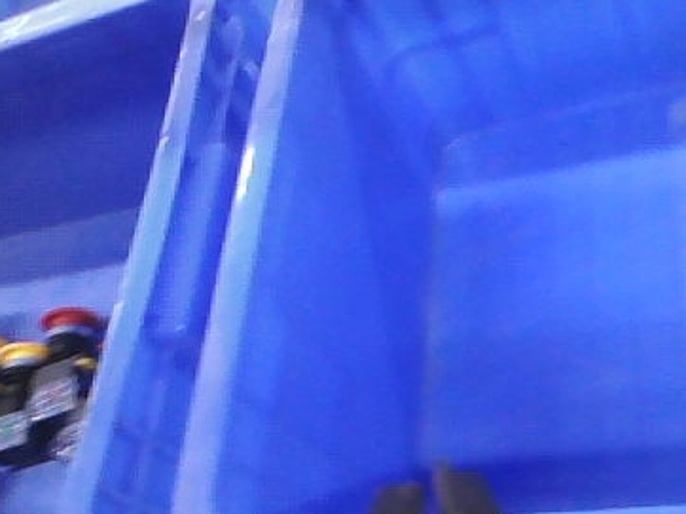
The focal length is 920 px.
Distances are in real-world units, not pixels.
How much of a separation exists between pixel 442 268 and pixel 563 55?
132 millimetres

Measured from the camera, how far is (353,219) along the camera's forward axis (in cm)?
44.2

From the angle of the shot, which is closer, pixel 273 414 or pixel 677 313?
pixel 273 414

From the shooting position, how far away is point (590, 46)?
0.488m

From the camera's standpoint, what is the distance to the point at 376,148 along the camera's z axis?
18.96 inches

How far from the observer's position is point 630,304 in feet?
1.466

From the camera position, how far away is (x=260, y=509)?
334 mm

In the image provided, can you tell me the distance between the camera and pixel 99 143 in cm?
61.8

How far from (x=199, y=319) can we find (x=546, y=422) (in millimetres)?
169

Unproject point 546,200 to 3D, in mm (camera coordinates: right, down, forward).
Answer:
(112, -32, 507)

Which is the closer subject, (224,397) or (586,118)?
(224,397)

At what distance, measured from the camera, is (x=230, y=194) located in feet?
1.452

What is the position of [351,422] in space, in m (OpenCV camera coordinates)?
(0.004, 0.072, 0.401)

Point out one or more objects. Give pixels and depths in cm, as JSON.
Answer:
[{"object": "empty crate", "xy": [609, 239], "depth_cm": 47.2}]

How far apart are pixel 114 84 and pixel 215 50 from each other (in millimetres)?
121

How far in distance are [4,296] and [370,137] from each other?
0.321 m

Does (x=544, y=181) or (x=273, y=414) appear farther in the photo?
(x=544, y=181)

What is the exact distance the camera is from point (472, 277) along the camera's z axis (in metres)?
0.503
